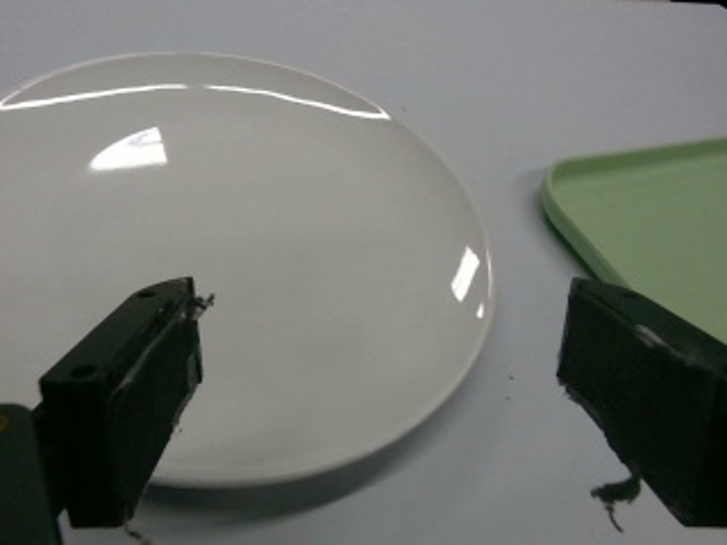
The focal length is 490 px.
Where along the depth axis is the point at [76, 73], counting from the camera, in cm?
Around 20.8 centimeters.
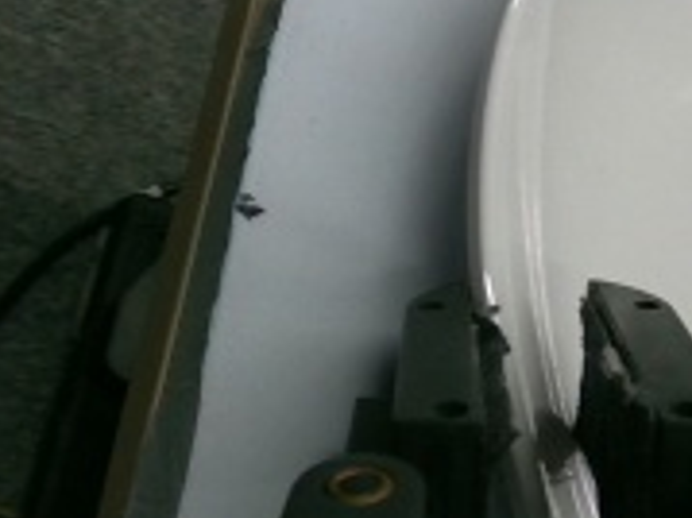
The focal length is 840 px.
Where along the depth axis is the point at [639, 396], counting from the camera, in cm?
Around 7.5 centimeters.
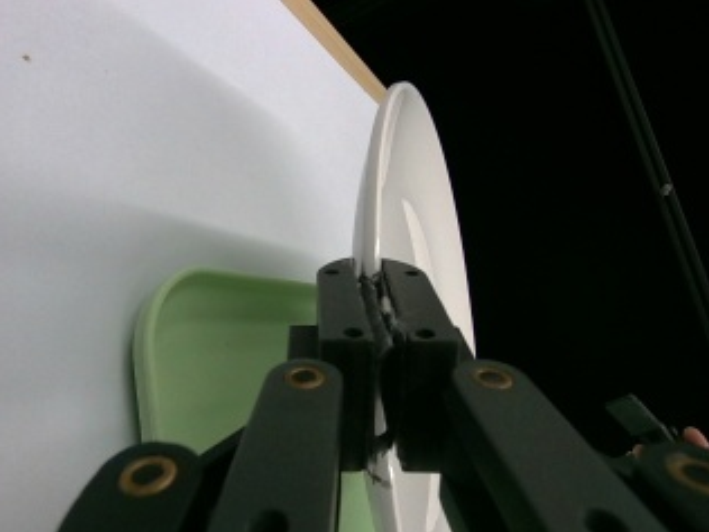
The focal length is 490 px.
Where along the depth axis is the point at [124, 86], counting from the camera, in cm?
Around 19.1 centimeters.
